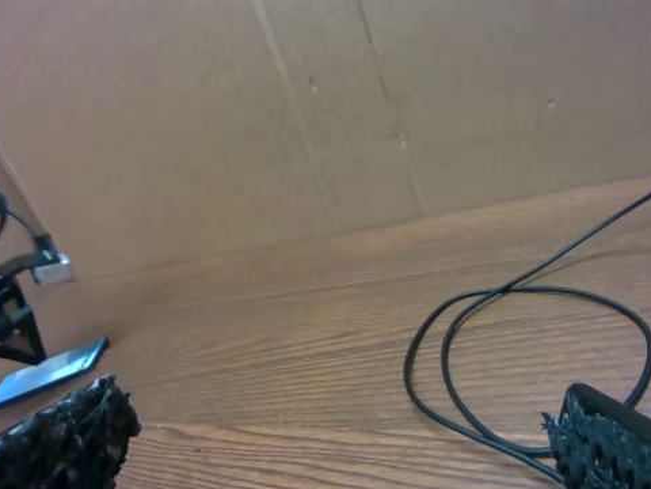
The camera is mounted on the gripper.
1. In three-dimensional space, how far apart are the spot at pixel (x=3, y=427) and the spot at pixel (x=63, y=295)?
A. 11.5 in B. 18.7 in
B
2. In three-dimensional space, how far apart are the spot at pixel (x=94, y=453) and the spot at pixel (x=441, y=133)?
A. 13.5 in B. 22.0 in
B
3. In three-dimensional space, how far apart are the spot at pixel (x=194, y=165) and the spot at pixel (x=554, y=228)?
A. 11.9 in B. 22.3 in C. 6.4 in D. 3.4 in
B
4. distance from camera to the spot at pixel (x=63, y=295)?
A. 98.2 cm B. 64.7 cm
A
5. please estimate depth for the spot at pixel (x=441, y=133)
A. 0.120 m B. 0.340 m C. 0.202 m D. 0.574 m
D
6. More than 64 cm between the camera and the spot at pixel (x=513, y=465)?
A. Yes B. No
B
